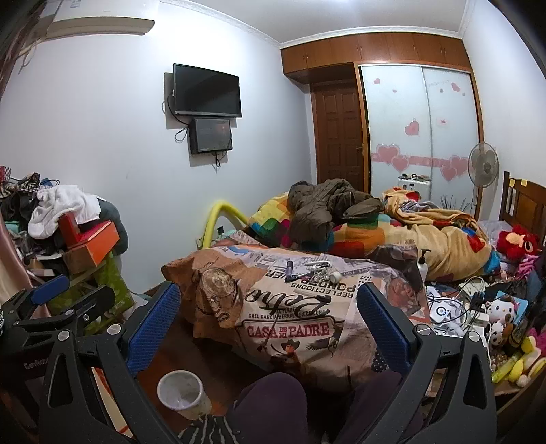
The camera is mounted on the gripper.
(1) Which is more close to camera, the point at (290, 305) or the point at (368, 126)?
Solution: point at (290, 305)
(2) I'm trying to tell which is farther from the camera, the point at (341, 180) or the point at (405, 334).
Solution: point at (341, 180)
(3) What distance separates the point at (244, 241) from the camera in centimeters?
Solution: 116.8
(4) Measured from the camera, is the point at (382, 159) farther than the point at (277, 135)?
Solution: No.
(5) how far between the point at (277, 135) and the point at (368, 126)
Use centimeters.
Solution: 110.9
